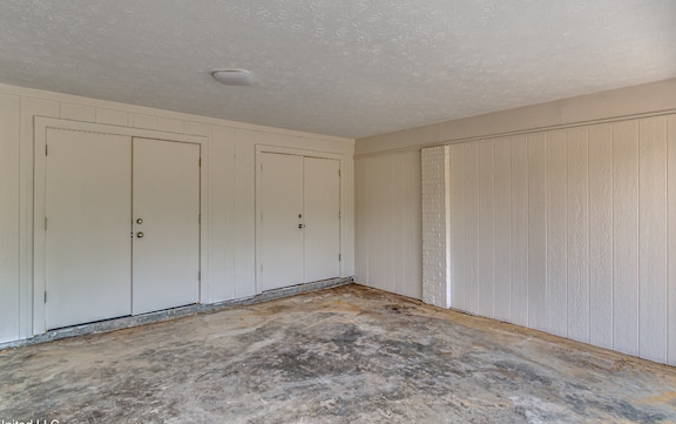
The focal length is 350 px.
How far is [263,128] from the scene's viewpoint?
200 inches

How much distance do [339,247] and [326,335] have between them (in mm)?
2515

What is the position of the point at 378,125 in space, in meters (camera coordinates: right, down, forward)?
(0.58, -1.24, 5.00)

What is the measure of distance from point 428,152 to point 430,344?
8.73ft

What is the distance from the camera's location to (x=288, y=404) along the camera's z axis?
2.43 metres

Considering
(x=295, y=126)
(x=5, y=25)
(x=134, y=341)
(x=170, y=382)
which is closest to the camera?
(x=5, y=25)

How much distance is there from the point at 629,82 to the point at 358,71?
2468 millimetres

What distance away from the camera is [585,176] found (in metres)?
3.56

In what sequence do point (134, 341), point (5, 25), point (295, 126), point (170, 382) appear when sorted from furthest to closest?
point (295, 126)
point (134, 341)
point (170, 382)
point (5, 25)

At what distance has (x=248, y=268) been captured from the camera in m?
5.03

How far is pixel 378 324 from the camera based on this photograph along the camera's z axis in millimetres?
4077

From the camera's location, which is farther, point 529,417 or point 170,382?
point 170,382

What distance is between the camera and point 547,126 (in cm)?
378

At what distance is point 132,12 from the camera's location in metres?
2.02

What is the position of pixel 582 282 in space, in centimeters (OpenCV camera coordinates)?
(251, 72, 358)

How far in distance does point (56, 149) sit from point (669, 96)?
19.1ft

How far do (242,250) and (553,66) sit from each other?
4.15 metres

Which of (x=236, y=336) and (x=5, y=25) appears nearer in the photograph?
(x=5, y=25)

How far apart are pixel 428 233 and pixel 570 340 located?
2032mm

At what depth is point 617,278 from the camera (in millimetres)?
3356

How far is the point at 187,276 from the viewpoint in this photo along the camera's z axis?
449 cm

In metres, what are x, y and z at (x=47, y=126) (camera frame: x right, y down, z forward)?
(-2.94, -0.87, 3.55)

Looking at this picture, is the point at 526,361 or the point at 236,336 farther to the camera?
the point at 236,336
